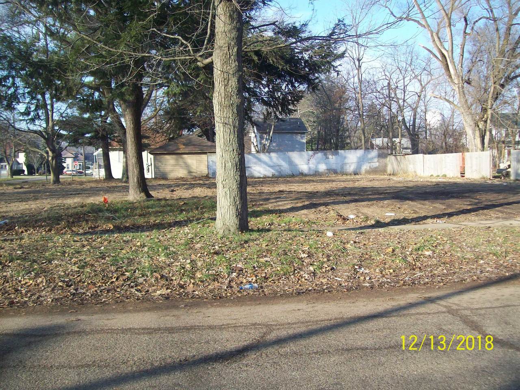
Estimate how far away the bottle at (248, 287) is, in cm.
575.0
